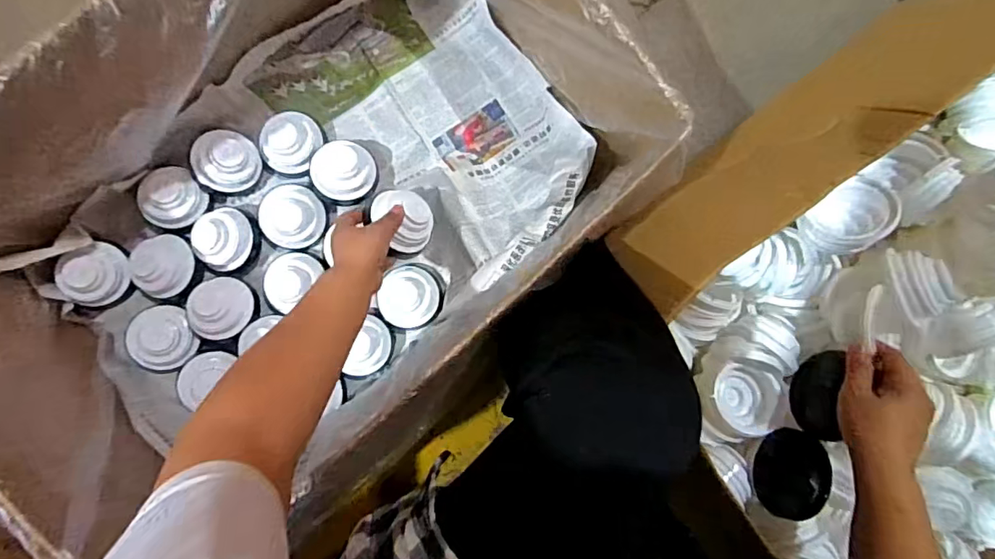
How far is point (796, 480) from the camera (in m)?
0.535
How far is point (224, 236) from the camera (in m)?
0.657
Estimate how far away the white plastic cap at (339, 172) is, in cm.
69.4
